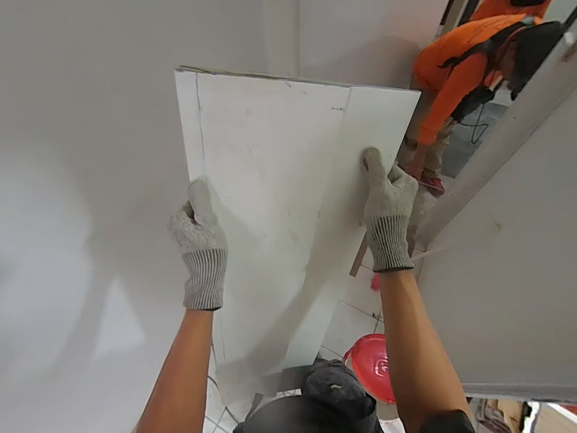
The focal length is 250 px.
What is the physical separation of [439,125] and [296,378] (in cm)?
146.6

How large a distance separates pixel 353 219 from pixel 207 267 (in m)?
0.24

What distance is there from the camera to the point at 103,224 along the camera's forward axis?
0.77 m

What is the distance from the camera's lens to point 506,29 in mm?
1100

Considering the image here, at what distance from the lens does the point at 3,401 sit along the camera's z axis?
658mm

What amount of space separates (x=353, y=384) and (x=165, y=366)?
51.2cm

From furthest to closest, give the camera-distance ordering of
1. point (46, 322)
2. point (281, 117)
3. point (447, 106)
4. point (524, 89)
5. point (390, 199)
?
point (447, 106), point (524, 89), point (46, 322), point (390, 199), point (281, 117)

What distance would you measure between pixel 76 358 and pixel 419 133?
1916mm

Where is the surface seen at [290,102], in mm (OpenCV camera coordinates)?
(2, -126, 280)

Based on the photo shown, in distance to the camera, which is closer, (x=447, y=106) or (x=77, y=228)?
(x=77, y=228)

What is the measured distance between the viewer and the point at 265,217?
14.66 inches

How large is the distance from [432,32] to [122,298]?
2210mm

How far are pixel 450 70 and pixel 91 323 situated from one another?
1.92m

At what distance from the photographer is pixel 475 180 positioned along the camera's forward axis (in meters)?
1.33

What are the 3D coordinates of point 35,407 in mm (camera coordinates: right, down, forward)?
(-729, 552, 729)

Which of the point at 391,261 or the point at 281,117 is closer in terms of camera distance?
the point at 281,117

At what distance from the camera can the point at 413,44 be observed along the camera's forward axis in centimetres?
168.6

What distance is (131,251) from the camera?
2.917 feet

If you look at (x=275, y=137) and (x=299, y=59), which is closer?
(x=275, y=137)

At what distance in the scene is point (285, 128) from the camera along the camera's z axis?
297 mm

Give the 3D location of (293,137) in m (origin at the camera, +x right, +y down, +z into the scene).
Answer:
(0.006, -0.095, 0.306)

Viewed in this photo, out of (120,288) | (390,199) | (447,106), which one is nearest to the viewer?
(390,199)

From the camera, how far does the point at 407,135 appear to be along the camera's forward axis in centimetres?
163.2
